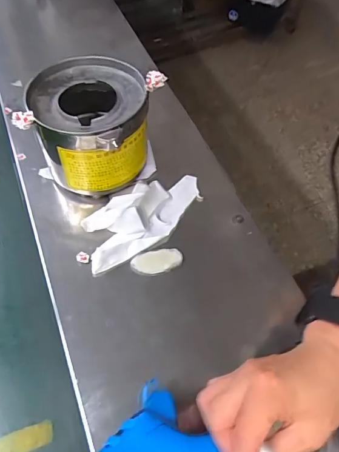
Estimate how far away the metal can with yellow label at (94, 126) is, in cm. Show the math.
Opposite edges: (89, 55), (89, 196)
True size ≈ 18.1 cm
Size in pixels = 196 − 55 = 141 px
Focal length ≈ 380 px
Depth = focal length × true size ÷ size in pixels = 380 × 18.1 ÷ 141 = 48.8 cm
